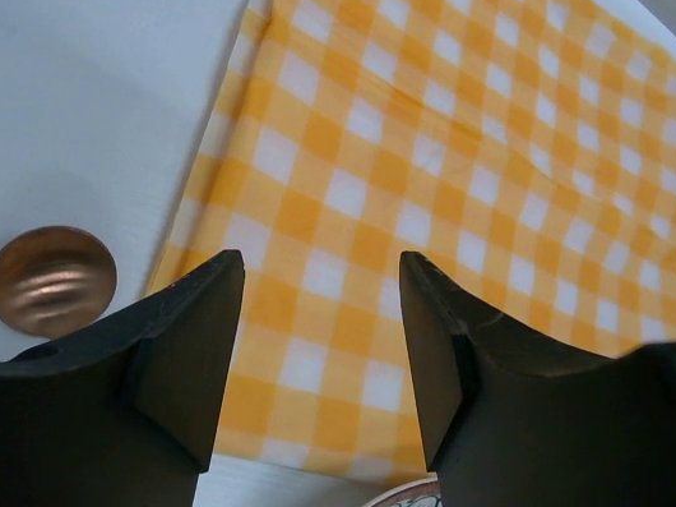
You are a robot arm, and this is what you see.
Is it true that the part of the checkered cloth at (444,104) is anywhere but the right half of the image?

no

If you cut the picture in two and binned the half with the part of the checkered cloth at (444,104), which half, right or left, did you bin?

right

